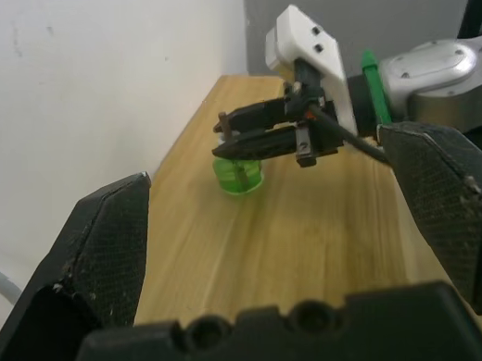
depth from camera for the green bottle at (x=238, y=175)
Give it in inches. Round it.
13 in
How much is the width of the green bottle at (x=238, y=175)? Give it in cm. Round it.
4 cm
